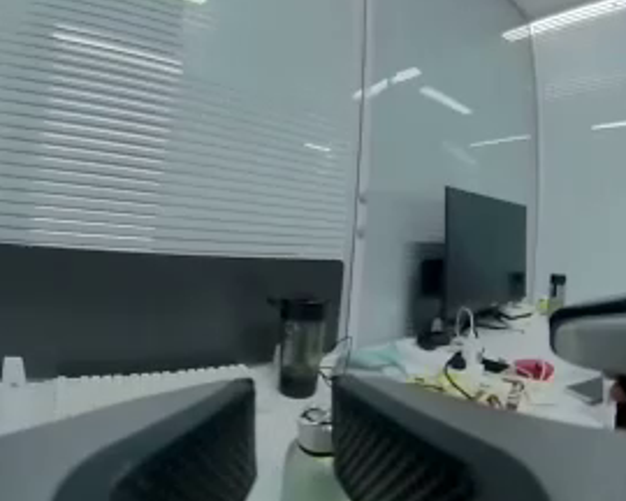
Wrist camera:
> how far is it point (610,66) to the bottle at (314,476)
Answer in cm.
205.2 cm
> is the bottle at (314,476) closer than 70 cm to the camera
yes
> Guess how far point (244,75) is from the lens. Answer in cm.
69.3 cm
